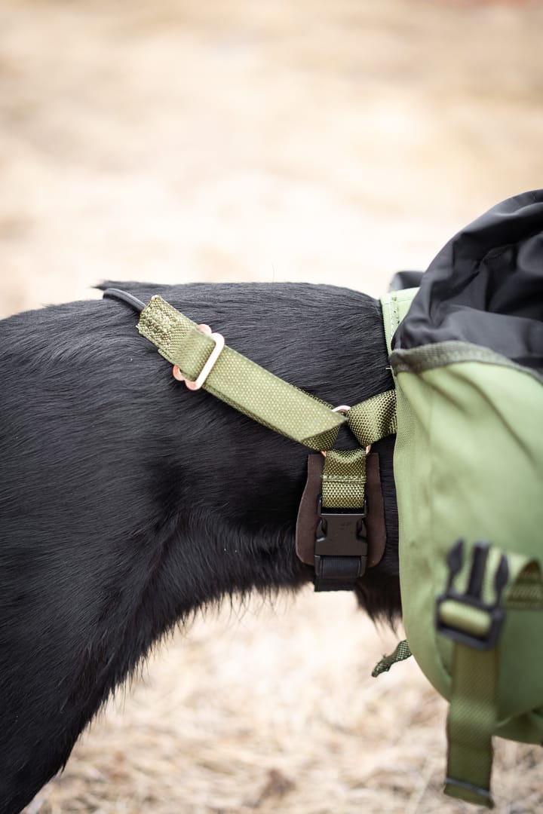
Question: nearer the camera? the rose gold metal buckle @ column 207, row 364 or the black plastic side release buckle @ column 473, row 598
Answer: The black plastic side release buckle.

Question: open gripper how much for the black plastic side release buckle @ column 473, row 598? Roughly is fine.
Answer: 0.03 metres.

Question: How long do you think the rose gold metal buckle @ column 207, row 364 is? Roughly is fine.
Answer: 0.03 metres.

